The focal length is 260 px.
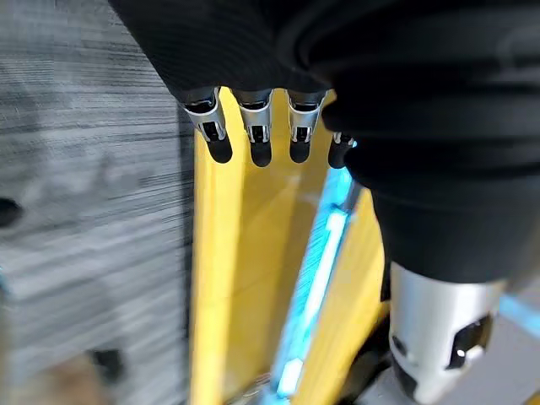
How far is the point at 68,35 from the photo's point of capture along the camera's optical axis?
0.40m

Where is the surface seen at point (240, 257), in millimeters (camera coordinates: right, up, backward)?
(-94, -110, -717)

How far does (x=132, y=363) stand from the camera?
93.2 centimetres

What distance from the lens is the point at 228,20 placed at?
0.06 meters

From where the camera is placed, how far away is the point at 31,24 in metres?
0.37

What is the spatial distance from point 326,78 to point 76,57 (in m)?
0.54

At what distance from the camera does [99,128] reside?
0.50 m

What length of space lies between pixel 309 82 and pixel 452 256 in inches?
2.57

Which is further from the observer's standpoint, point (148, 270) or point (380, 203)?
point (148, 270)

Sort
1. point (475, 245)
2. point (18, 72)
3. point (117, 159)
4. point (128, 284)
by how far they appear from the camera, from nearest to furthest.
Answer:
point (475, 245) → point (18, 72) → point (117, 159) → point (128, 284)

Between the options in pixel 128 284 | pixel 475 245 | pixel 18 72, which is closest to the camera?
pixel 475 245

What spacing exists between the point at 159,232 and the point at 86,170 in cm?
23.5

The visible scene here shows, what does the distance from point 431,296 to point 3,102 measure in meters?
0.60

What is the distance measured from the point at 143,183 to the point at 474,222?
658mm

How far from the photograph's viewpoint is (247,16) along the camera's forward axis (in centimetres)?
6.1

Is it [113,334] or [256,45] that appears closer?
[256,45]

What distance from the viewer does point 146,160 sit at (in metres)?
0.59

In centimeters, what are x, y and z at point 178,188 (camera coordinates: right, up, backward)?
(-24.7, 7.4, -67.5)

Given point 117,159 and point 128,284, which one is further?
point 128,284

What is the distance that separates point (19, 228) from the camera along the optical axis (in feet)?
1.67

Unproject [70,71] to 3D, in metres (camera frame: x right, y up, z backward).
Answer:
(-0.332, 0.237, -0.429)

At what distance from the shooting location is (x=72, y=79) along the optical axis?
43.7cm

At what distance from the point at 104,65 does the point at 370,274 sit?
537 mm
